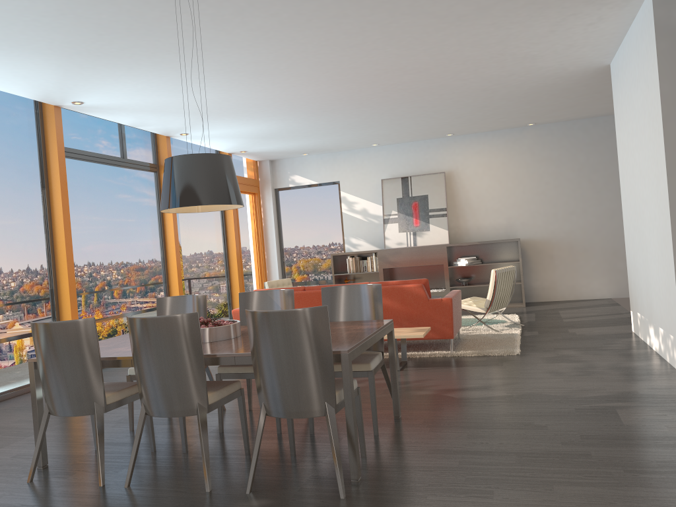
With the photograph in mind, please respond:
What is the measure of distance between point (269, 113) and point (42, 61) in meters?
3.19

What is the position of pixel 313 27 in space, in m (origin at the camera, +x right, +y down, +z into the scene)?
(-0.21, -1.88, 4.98)

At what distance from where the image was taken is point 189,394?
328 centimetres

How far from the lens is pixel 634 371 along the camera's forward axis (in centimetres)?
497

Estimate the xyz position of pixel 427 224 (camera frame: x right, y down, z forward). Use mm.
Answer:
(1642, -446, 10749)

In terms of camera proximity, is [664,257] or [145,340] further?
[664,257]

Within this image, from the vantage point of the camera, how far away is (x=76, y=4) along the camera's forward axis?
4187 millimetres

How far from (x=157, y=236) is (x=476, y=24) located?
18.2ft

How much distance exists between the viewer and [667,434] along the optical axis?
11.4 feet

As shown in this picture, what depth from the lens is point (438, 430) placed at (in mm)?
3880

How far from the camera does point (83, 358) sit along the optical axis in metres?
3.45

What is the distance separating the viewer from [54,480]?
353 cm

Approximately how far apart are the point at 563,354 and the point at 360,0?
390 centimetres

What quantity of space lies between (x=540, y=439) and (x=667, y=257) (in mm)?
2364

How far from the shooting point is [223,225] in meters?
10.6

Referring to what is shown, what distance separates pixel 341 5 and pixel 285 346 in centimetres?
289

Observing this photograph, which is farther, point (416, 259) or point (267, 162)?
point (267, 162)

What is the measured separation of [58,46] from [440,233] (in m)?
7.24

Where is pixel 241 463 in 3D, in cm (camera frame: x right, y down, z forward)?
(-59, 131, 357)

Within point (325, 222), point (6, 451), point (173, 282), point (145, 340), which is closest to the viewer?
point (145, 340)

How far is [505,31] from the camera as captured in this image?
5.47m

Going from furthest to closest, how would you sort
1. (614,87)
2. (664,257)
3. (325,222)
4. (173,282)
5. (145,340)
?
1. (325,222)
2. (173,282)
3. (614,87)
4. (664,257)
5. (145,340)

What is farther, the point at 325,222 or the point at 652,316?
the point at 325,222
